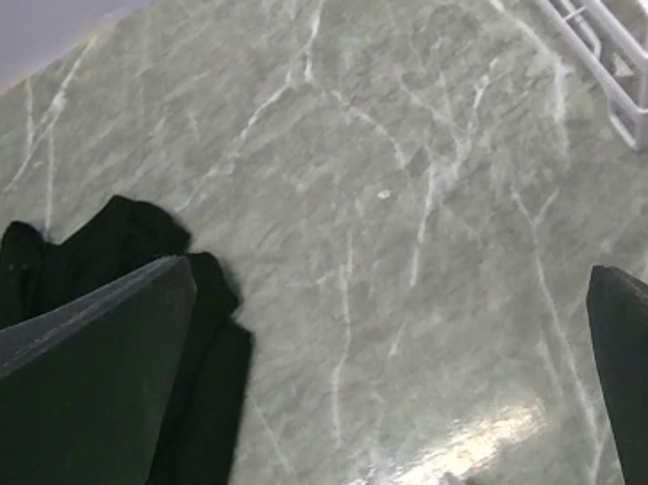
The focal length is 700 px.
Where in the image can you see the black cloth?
(115,271)

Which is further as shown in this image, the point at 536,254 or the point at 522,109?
the point at 522,109

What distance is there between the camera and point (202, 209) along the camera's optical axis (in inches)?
20.04

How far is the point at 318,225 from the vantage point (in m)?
0.473

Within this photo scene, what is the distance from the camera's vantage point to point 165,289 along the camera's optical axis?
14.0 centimetres

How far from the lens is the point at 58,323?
11.0 cm

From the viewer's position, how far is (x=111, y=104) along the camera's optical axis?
1.876ft

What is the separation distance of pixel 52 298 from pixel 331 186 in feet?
0.678

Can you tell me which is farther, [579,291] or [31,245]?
[31,245]

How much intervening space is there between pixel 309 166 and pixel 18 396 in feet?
1.329

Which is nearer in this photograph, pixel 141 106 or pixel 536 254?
pixel 536 254

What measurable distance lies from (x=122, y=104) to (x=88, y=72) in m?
0.051

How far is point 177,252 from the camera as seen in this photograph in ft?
1.610

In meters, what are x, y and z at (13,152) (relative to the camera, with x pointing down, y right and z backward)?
(-0.073, -0.247, -0.589)

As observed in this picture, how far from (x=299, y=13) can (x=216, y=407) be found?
0.975ft

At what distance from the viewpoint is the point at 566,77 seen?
44.4cm

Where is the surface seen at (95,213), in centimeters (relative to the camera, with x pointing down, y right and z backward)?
(-2.3, -16.7, -54.1)

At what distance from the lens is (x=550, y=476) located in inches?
14.75
